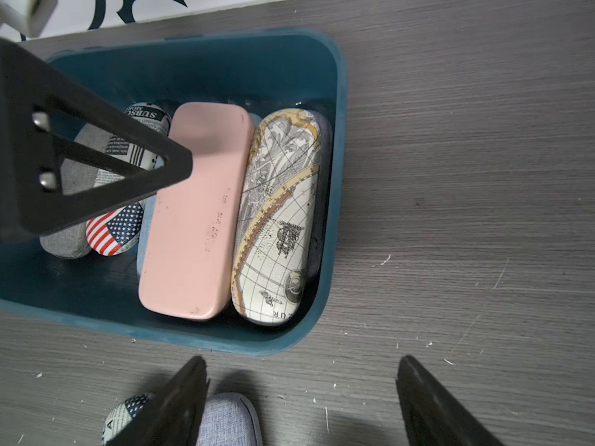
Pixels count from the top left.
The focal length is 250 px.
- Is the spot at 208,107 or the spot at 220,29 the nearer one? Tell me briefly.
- The nearer one is the spot at 208,107.
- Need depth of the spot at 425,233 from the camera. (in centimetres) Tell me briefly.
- Its depth is about 22.4 cm.
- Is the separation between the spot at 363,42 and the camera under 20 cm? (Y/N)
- N
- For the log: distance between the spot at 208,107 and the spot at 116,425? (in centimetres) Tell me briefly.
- Roughly 26.8 cm in a straight line.
